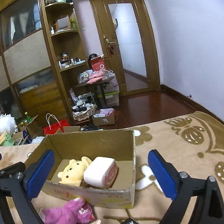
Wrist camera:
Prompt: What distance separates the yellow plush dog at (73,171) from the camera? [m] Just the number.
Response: 0.25

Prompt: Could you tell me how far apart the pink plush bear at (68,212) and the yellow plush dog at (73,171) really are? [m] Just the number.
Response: 0.12

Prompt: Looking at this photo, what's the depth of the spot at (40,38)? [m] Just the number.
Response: 0.93

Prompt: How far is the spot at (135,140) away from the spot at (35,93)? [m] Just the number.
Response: 1.44

